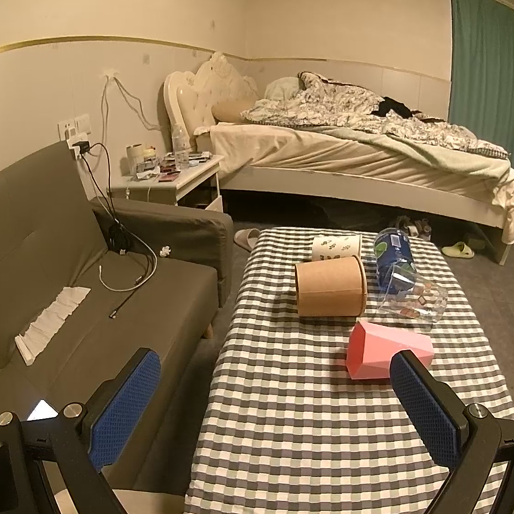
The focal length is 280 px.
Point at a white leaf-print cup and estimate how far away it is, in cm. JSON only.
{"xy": [337, 245], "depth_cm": 44.2}
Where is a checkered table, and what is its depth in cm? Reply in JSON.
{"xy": [308, 438], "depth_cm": 25.0}
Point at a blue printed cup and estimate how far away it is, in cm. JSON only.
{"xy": [394, 252], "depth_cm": 41.6}
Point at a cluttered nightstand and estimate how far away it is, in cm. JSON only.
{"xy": [176, 175], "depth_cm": 106.8}
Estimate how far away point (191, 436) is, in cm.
69.2
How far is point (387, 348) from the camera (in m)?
0.28
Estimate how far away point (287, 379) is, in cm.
31.1
